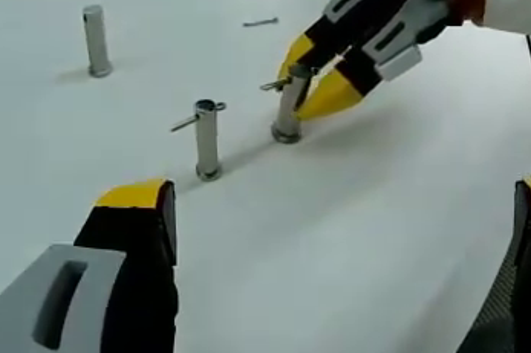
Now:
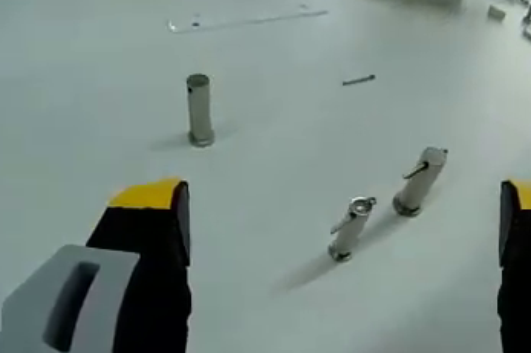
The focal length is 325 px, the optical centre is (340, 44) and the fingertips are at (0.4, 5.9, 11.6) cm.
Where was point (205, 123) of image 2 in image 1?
[103, 54]
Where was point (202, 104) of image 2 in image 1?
[98, 35]
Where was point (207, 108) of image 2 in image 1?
[103, 39]
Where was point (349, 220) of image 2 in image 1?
[196, 122]
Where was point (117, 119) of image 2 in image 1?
[32, 60]
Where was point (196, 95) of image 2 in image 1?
[91, 25]
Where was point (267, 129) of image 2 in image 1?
[162, 62]
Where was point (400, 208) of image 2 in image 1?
[279, 136]
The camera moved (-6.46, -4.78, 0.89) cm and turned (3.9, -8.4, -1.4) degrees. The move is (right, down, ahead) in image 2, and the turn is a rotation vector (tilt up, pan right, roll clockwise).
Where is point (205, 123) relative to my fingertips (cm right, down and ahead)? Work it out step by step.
In image 1: (103, 54)
Lens distortion: too large to triangulate
Depth by eye: about 25.9 cm
Right of the camera: about -11.7 cm
Down from the camera: about 6.8 cm
From the fingertips = (right, down, depth) - fingertips = (-11.7, 6.8, 25.9) - (0.4, 5.9, 11.6) = (-12.1, 0.9, 14.3) cm
Between the fingers? no
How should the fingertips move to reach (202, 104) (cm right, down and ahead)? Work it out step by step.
In image 1: (98, 35)
Lens distortion: too large to triangulate
Depth by eye: about 24.8 cm
Right of the camera: about -11.4 cm
Down from the camera: about 5.0 cm
From the fingertips = (right, down, depth) - fingertips = (-11.4, 5.0, 24.8) - (0.4, 5.9, 11.6) = (-11.8, -0.9, 13.2) cm
Between the fingers? no
